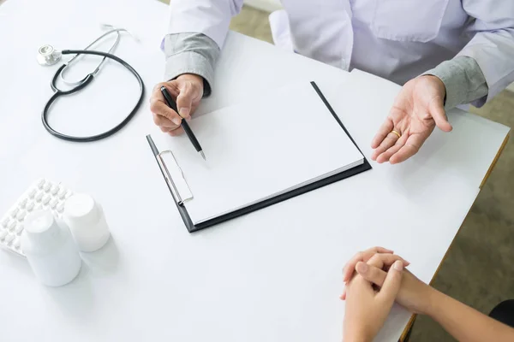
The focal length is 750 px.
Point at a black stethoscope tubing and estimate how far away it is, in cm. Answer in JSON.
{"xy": [81, 86], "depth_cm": 119.4}
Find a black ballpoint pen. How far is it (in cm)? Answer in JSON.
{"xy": [182, 122], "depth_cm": 112.8}
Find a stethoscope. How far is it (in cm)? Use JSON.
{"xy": [79, 85], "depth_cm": 119.3}
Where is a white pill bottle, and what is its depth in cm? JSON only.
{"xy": [50, 249], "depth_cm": 94.3}
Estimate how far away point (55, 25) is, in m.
1.294
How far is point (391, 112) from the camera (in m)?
1.126
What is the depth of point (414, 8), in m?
1.205
